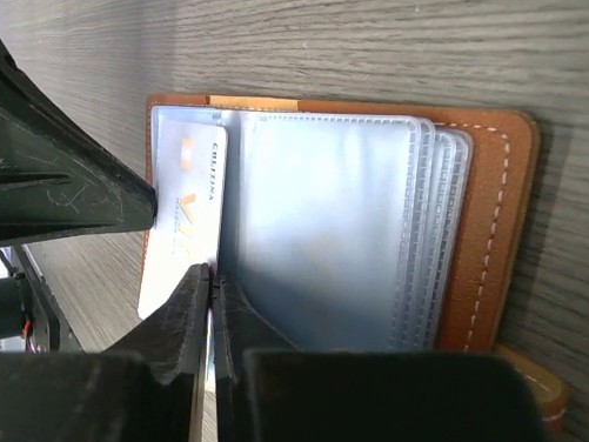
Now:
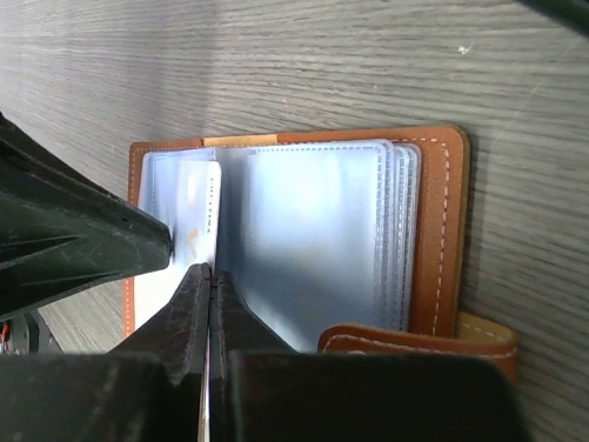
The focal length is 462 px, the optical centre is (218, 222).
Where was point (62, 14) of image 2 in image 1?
out of view
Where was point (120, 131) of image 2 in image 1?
[130, 107]
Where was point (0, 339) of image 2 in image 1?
[23, 334]
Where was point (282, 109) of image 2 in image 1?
[303, 56]
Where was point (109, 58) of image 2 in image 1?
[119, 29]
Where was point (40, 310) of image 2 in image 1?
[60, 305]
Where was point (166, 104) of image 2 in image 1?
[175, 70]
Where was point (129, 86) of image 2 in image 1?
[139, 56]
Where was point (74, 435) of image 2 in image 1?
on the gripper
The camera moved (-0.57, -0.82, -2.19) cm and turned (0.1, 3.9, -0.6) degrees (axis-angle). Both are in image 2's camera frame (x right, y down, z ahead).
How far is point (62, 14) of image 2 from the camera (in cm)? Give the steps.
Match in image 1: out of view, so can't triangulate
Depth ≈ 30.6 cm
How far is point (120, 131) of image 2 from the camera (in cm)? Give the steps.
Match in image 1: (130, 107)
Lens distortion: small
Without the rotation = (130, 107) rotated by (-0.1, -3.9, 0.6) degrees = (98, 105)
Disparity in y = 105 - 131 = -26 px
Pixels from centre = 105 - 222 = -117 px
Depth = (focal length * move down - pixels from centre * move ahead) / disparity = (462 * (-0.82) - (-117) * (-2.19)) / (-26) = (-378.84 - 256.23) / (-26) = -635.07 / (-26) = 24.4 cm
